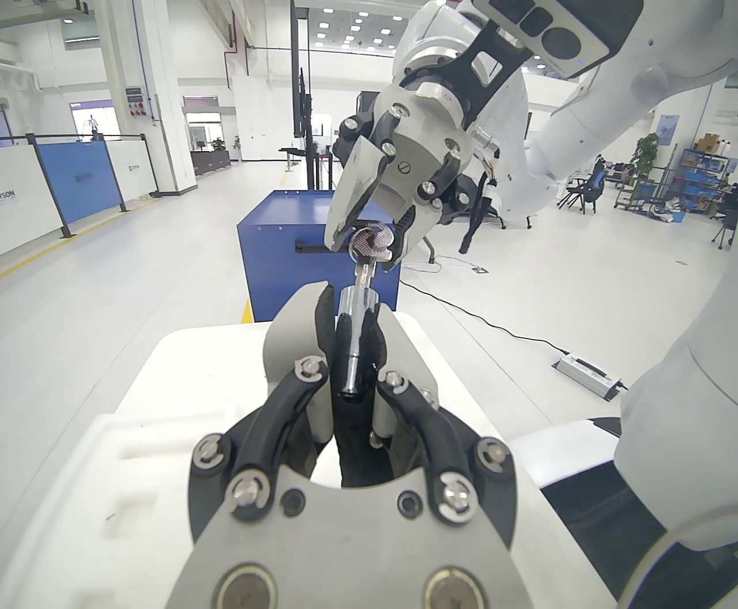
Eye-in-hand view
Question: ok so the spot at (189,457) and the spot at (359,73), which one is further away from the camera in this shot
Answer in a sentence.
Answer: Between the spot at (359,73) and the spot at (189,457), the one that lies farther from the camera is the spot at (359,73).

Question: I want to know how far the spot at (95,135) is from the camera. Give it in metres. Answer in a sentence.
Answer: From the lens, the spot at (95,135) is about 3.54 m away.

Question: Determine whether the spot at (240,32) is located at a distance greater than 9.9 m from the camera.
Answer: No.

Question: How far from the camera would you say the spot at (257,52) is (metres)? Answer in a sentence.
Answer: In camera coordinates, the spot at (257,52) has a depth of 5.44 m.

